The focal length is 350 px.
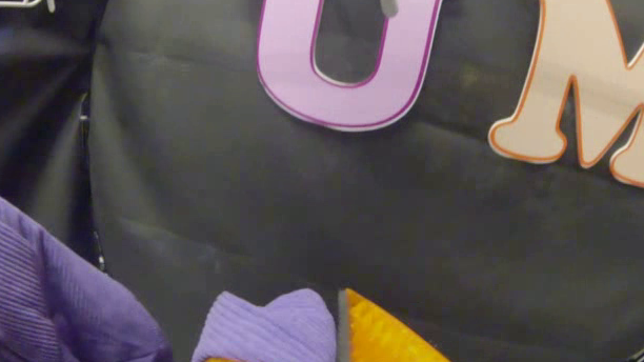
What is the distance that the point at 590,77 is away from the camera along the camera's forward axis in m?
0.32

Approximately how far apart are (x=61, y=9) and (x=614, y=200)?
40.31 inches

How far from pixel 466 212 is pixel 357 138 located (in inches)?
7.97

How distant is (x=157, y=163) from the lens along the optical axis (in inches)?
22.25

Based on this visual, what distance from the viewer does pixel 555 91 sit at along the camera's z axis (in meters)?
0.35

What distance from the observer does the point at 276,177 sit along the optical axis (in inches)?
20.30

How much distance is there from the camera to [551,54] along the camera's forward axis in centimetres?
33.2

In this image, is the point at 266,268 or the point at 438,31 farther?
the point at 266,268

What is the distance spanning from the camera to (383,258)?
0.52 meters

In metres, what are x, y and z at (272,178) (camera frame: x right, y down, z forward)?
(-0.078, -0.004, 0.518)

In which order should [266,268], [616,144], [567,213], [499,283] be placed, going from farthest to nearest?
1. [266,268]
2. [499,283]
3. [567,213]
4. [616,144]

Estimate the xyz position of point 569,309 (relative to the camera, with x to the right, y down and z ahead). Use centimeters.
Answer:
(45.8, 28.7, 45.7)

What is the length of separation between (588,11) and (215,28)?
0.56m

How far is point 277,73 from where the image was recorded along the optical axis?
472mm

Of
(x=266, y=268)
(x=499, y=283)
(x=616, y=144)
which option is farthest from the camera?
(x=266, y=268)

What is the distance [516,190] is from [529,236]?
3.61 inches

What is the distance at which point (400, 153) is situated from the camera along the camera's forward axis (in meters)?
0.46

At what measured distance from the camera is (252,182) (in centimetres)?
52.9

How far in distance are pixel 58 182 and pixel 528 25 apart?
2.987 feet

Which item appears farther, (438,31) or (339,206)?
(339,206)

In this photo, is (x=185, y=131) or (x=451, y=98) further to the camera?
(x=185, y=131)

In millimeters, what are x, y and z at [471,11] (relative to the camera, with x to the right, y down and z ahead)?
(201, -253, 362)

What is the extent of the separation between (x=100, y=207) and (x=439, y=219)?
0.71 metres
